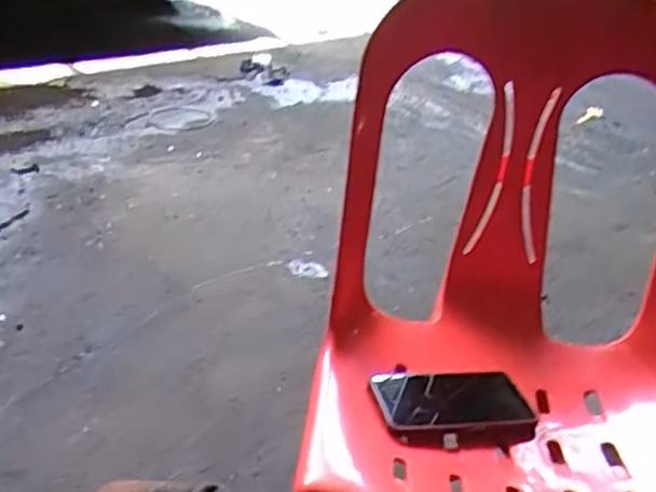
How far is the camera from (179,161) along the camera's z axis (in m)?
1.937

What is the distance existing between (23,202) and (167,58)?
3.820 ft

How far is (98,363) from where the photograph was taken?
1.215 metres

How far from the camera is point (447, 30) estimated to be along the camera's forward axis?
0.753 m

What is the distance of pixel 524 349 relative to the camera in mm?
789

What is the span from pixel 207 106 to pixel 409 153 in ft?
2.489

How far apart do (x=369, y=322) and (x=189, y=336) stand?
701 millimetres

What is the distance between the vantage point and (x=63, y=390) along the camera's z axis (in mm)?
1158

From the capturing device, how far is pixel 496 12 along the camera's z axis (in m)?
0.769

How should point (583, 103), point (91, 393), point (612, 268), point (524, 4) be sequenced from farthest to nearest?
point (583, 103)
point (612, 268)
point (91, 393)
point (524, 4)

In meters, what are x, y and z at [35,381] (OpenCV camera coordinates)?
(-0.494, 0.229, 1.179)

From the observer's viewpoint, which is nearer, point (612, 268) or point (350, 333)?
point (350, 333)

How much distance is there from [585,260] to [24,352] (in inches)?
51.00

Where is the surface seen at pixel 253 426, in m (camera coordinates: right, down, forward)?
(-0.124, 0.300, 1.159)

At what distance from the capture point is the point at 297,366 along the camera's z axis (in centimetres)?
122.0

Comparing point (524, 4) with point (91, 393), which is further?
point (91, 393)

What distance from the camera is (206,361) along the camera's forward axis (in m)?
1.341

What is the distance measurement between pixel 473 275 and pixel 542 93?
0.721 ft

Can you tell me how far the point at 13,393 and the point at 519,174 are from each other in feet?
2.867

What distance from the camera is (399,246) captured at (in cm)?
172.4

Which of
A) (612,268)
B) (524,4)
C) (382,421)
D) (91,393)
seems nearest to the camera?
(382,421)

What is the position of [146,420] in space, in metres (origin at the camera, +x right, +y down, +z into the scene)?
(-0.291, 0.279, 1.119)

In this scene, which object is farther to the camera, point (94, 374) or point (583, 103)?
point (583, 103)
